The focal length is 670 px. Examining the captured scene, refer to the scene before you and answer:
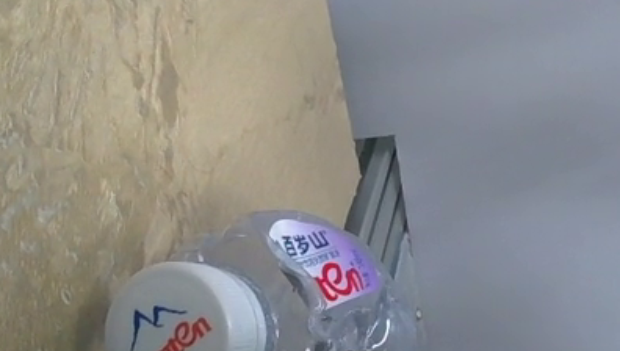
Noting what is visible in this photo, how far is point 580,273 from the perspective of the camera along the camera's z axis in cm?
46.9

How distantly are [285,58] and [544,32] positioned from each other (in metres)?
0.175

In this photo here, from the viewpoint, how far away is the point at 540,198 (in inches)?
17.54

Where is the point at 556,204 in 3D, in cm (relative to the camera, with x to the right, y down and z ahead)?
(15.9, 2.0, 44.6)

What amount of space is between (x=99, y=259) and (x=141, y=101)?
0.151 feet

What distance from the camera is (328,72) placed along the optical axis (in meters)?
0.350

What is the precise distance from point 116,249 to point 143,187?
0.021 m

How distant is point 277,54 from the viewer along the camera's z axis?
280 millimetres

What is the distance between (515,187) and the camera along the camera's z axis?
0.447m

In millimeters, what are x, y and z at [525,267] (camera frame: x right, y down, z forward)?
(151, 65, 479)

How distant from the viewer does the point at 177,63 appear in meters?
0.200

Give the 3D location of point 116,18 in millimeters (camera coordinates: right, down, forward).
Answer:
(-49, -39, 172)

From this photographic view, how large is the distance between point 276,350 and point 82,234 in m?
0.052

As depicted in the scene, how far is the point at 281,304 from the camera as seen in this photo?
156 mm

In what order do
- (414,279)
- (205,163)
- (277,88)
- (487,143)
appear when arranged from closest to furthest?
(205,163), (277,88), (487,143), (414,279)

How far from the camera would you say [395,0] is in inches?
15.77

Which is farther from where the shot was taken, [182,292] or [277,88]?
[277,88]

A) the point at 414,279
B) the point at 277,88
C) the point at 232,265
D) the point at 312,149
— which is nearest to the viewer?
the point at 232,265

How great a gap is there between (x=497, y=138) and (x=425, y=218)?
0.080m

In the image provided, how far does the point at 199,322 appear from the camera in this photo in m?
0.133

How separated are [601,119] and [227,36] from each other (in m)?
0.263

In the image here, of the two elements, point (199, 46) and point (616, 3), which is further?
point (616, 3)
